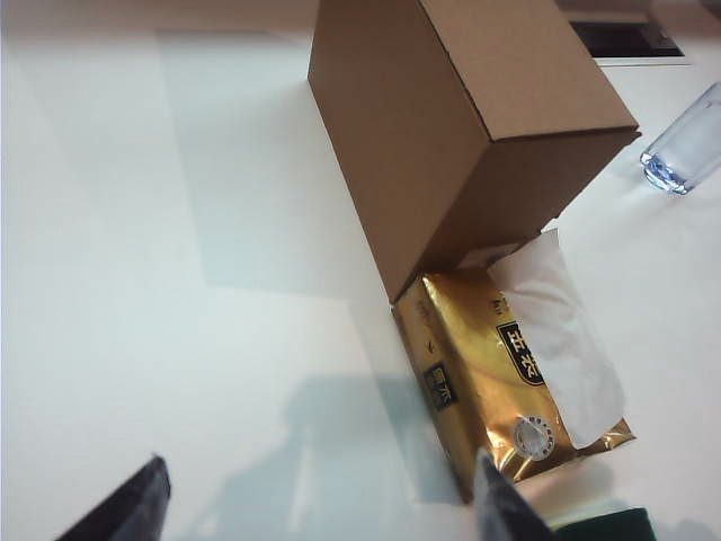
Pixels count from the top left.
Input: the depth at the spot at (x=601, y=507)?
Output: Approximately 34.0 cm.
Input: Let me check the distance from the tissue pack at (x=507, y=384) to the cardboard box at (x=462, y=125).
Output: Approximately 14.9 cm.
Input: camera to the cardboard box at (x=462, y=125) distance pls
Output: Approximately 24.8 cm.
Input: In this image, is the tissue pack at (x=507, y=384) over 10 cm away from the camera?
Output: Yes.
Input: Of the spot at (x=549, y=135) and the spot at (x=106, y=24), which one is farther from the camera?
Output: The spot at (x=106, y=24).
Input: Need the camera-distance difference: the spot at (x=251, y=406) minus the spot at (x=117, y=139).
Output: Approximately -7.1 cm.
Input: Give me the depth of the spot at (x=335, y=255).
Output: Approximately 38.4 cm.
